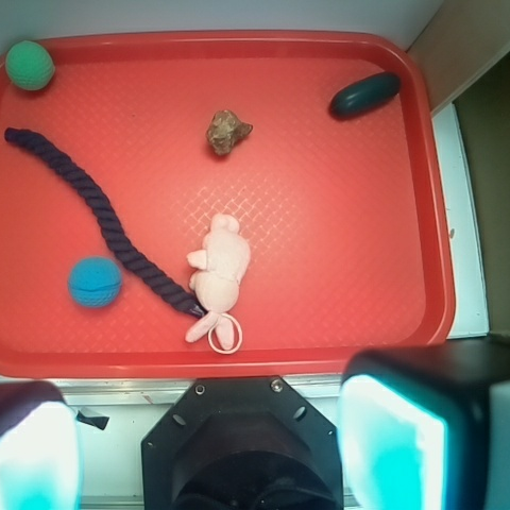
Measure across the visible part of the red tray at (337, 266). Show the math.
True size ≈ 29.8 cm
Edge pixels: (204, 31), (207, 376)
Size in pixels = √((207 - 204)² + (376 - 31)²) = 345 px
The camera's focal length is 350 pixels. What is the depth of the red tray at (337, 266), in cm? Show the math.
Distance = focal length · true size / size in pixels = 350 · 29.8 / 345 = 30.2 cm
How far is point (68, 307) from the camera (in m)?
0.290
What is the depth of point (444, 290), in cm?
28.6
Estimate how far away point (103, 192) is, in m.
0.299
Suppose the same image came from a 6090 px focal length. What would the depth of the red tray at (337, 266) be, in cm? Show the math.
Distance = focal length · true size / size in pixels = 6090 · 29.8 / 345 = 526.0 cm
